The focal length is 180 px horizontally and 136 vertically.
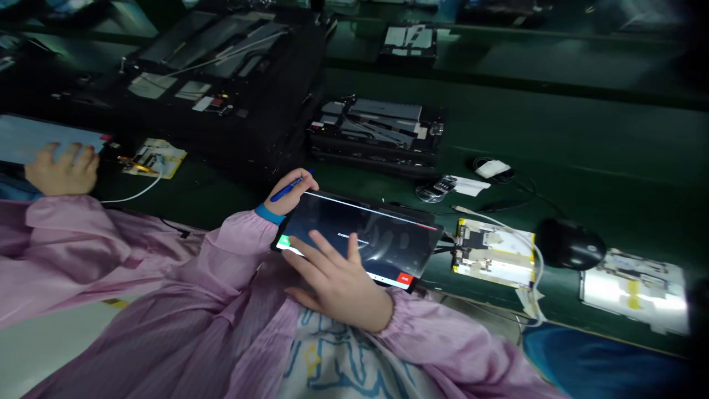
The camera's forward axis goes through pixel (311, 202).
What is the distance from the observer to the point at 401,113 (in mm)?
352

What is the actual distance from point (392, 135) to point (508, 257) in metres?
0.353

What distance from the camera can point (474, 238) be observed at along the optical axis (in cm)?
32.3

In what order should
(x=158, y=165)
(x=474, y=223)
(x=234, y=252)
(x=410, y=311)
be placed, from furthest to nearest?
1. (x=158, y=165)
2. (x=474, y=223)
3. (x=234, y=252)
4. (x=410, y=311)

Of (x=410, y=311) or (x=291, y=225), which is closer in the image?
(x=410, y=311)

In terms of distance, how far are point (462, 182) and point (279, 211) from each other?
1.180ft

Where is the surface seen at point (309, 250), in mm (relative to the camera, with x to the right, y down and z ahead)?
(-2, 81, 225)

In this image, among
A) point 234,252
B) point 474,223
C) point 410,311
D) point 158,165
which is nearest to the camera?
point 410,311

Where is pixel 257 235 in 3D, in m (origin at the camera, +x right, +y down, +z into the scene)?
(-0.085, 0.068, 0.280)

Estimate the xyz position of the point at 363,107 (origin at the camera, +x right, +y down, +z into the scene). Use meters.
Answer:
(0.106, -0.254, 0.361)

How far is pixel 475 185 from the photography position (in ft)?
1.120

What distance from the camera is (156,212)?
1.444ft

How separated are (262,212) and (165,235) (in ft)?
1.514

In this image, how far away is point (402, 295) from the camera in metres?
0.223

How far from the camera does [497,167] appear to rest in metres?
0.354

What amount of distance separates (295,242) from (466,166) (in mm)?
428

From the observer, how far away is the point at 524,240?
32.0cm

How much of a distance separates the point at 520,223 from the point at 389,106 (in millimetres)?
390

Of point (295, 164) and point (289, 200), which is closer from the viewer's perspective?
point (289, 200)

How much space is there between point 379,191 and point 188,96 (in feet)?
1.123

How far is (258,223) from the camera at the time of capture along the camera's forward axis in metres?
0.284

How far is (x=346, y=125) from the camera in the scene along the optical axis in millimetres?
345

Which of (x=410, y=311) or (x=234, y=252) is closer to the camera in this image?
(x=410, y=311)
